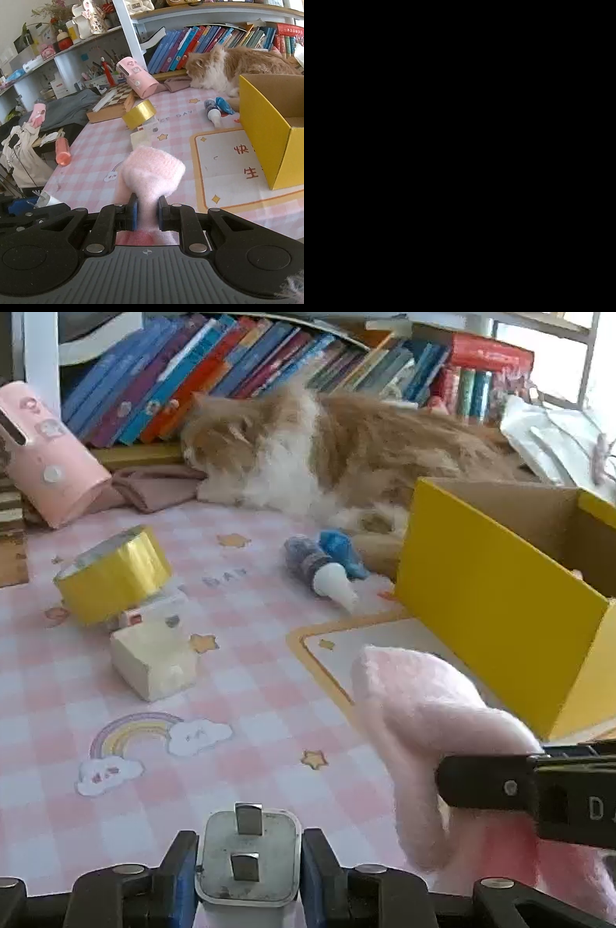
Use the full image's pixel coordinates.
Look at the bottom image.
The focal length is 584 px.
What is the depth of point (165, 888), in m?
0.104
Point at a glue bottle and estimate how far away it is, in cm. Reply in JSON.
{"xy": [319, 571], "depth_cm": 50.0}
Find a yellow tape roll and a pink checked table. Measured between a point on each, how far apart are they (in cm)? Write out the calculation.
Yellow tape roll: at (113, 575), depth ≈ 40.7 cm
Pink checked table: at (4, 711), depth ≈ 36.9 cm
Offset in the image plane ≈ 11.9 cm
Depth offset = 40.7 − 36.9 = 3.8 cm
Straight-line distance = √(offset in the image plane² + depth offset²) = √(11.9² + 3.8²) = 12.5 cm
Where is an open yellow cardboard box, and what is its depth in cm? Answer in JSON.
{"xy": [556, 603], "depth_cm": 34.8}
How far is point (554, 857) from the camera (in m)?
0.167
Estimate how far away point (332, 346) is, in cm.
75.9
